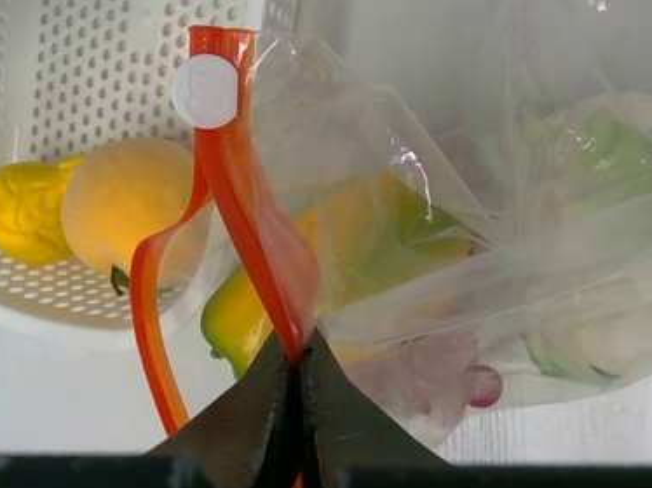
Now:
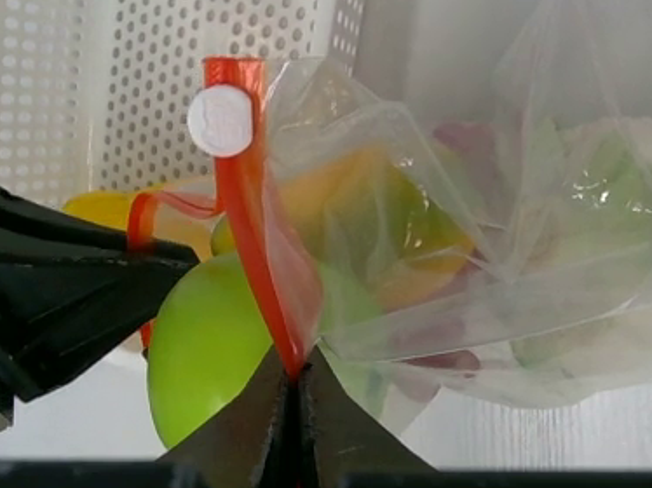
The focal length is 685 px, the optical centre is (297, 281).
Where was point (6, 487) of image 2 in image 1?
on the gripper
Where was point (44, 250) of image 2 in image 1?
moved
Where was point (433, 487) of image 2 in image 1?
on the gripper
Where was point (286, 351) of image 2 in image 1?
on the gripper
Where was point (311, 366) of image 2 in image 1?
on the gripper
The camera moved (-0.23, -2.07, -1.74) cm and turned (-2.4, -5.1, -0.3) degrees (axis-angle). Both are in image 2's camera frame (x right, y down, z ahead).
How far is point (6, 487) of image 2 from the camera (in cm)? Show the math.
In image 1: it moves with the camera, so can't triangulate
Depth ≈ 3.4 cm
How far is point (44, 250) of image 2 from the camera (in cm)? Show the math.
In image 1: it moved, so can't triangulate
Depth ≈ 25.3 cm
